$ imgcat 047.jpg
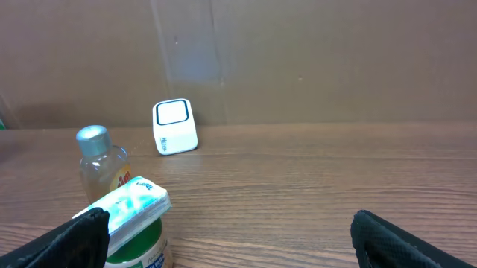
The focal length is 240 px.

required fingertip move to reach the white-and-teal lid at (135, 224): 9.2 centimeters to the left, 9.5 centimeters down and 9.1 centimeters forward
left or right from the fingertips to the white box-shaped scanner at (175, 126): Left
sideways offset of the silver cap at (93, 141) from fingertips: 15.3 centimeters to the left
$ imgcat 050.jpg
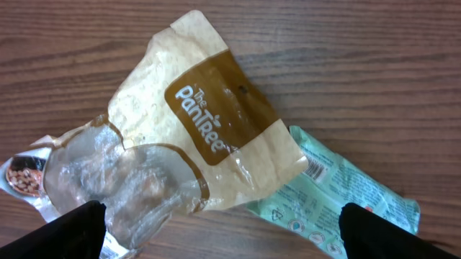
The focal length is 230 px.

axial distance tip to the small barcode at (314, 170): 8.0 centimeters
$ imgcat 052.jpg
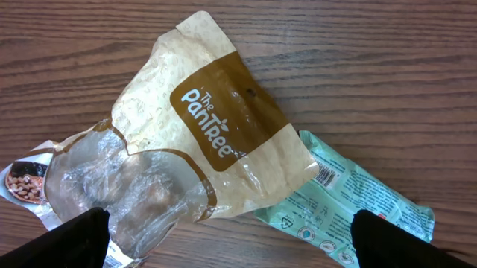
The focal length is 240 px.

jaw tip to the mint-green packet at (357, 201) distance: 12.5 centimeters
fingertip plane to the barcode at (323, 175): 8.0 centimeters
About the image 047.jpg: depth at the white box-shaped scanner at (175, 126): 52.1 centimeters
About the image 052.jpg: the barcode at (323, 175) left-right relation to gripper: Right
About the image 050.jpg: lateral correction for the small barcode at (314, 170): Right
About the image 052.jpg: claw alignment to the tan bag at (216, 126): 1.4 centimeters to the left and 0.5 centimeters up
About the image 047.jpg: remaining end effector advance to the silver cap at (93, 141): 15.6 centimeters
